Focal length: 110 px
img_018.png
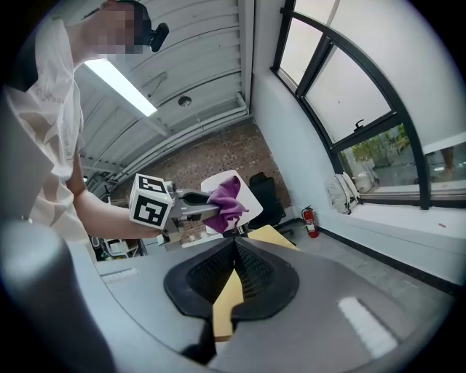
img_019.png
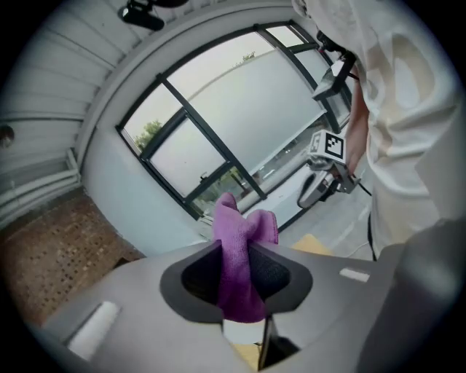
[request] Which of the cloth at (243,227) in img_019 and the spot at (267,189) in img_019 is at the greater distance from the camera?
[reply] The spot at (267,189) in img_019 lies farther out.
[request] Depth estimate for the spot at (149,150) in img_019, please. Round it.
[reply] Maybe 1.2 meters.
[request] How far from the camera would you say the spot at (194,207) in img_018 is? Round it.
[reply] I'd estimate 0.2 meters.
